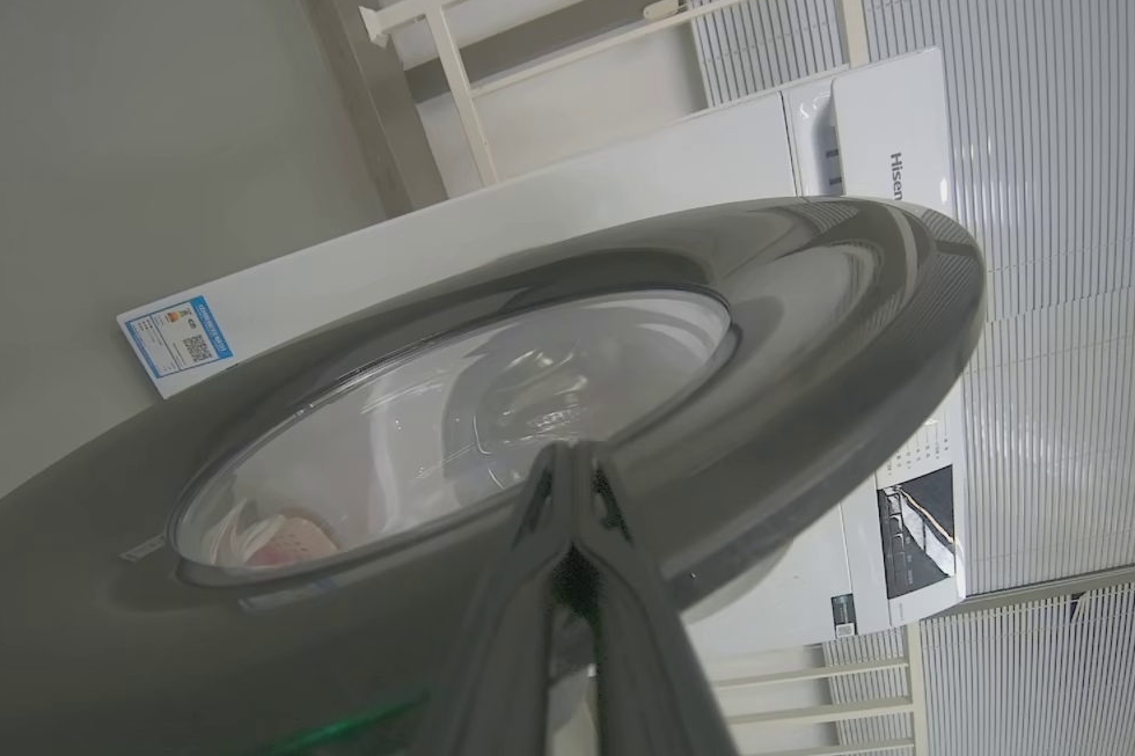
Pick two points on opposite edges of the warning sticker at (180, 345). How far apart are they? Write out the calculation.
True size ≈ 6.5 cm
Edges: (166, 307), (189, 368)
Size in pixels = √((189 - 166)² + (368 - 307)²) = 65 px
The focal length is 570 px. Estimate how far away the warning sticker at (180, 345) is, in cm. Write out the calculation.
Distance = focal length · true size / size in pixels = 570 · 6.5 / 65 = 57.0 cm
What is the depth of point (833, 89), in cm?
37.7
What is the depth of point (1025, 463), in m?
1.360
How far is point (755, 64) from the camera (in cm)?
101.8
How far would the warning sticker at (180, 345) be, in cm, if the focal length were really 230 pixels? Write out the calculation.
Distance = focal length · true size / size in pixels = 230 · 6.5 / 65 = 23.0 cm
